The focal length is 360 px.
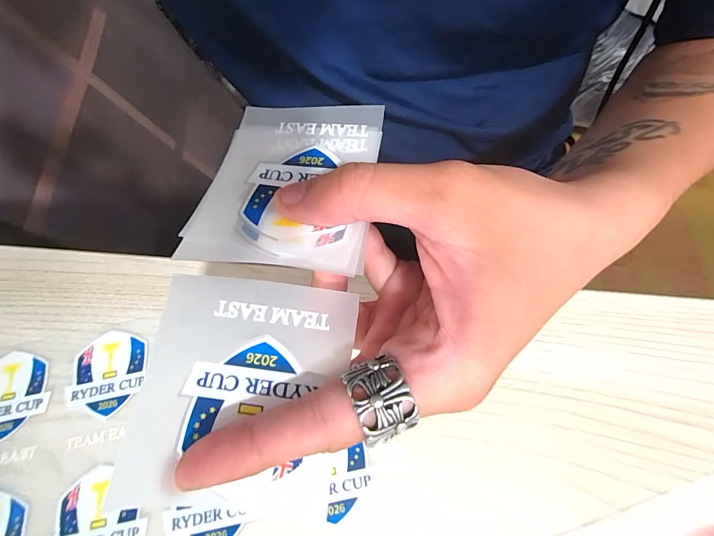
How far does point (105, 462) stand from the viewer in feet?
0.585

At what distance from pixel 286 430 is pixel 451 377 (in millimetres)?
48

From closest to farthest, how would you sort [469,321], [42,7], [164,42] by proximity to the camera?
1. [469,321]
2. [42,7]
3. [164,42]

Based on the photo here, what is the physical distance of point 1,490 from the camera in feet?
0.577

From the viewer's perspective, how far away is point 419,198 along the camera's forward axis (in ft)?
0.365

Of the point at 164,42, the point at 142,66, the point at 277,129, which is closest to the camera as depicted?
the point at 277,129

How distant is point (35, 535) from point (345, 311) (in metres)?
0.188

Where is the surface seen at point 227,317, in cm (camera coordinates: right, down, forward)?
(-4.5, 1.7, 12.3)

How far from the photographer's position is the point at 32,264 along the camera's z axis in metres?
0.224

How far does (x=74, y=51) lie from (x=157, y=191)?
0.252 meters

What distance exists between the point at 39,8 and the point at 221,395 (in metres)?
0.772

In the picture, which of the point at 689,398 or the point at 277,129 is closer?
the point at 277,129

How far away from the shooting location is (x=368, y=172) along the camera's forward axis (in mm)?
116

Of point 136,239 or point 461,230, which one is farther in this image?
point 136,239

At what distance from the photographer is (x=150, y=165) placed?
2.329 feet

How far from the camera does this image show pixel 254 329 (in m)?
0.122

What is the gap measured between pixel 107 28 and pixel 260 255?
820 mm

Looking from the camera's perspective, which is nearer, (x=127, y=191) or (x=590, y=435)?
(x=590, y=435)

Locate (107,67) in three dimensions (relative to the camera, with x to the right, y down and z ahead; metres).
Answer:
(-0.455, -0.367, 0.653)

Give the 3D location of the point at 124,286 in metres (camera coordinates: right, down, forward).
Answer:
(-0.140, 0.011, 0.215)

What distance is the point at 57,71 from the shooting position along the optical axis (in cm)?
56.6

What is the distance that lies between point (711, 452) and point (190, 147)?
0.907 m

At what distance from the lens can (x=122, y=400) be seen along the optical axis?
0.620ft
